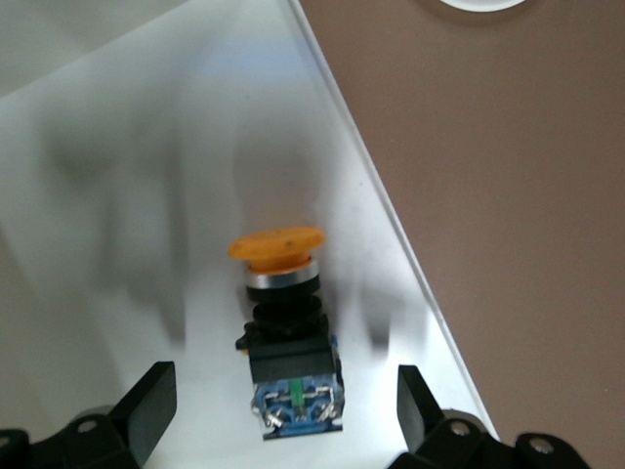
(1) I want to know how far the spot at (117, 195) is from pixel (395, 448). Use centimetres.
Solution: 17.8
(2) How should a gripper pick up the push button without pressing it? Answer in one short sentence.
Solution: Grip it by the sides of its body and avoid pushing down on the cap.
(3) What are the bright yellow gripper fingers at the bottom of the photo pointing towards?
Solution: The gripper fingers are black, not yellow.
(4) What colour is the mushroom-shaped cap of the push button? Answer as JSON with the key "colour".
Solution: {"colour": "orange"}
